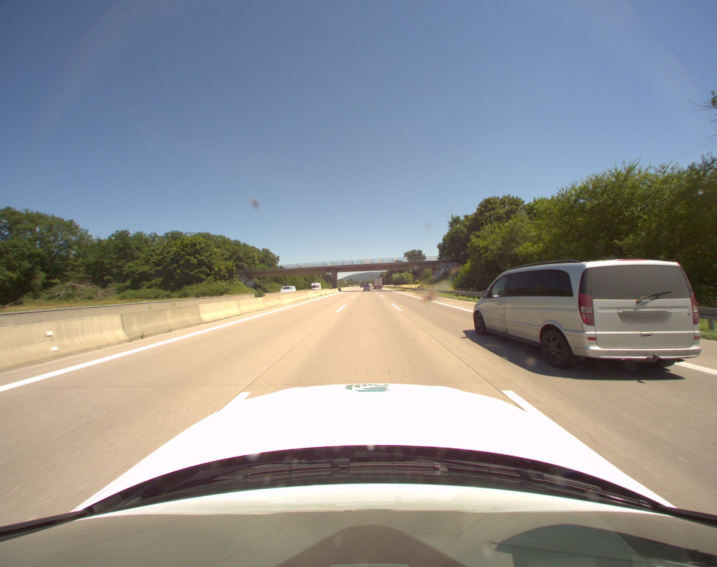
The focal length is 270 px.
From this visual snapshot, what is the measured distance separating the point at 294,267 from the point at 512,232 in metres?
53.8

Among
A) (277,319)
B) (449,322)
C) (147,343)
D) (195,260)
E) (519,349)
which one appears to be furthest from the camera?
(195,260)

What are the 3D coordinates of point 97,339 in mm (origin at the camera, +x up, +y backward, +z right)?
(-1462, -6972, -6924)

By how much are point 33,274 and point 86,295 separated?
9.66 m

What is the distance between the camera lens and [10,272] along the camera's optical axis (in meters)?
53.4

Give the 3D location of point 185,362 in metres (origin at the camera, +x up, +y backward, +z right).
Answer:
(-1.63, -5.54, -3.67)

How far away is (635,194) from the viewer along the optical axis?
14.7 m

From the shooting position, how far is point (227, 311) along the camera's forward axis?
13.5 meters

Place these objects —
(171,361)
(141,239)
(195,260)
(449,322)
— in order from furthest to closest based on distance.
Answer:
1. (141,239)
2. (195,260)
3. (449,322)
4. (171,361)

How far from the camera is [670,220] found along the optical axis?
12.0 meters

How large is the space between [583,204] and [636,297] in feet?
56.6

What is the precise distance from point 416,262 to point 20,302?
83811 mm

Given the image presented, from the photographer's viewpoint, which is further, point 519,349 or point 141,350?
point 141,350

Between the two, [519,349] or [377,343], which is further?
[377,343]

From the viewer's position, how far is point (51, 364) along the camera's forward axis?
559 cm

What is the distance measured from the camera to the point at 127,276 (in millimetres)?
76541

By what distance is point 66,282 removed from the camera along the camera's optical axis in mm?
66221

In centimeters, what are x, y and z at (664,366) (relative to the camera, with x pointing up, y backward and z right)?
(-96, -309, 347)

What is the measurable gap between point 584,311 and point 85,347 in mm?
10612

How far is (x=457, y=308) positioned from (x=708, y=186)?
12776 millimetres

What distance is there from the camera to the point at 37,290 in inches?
2219

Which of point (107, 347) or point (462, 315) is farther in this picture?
point (462, 315)

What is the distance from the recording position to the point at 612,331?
3.67 meters
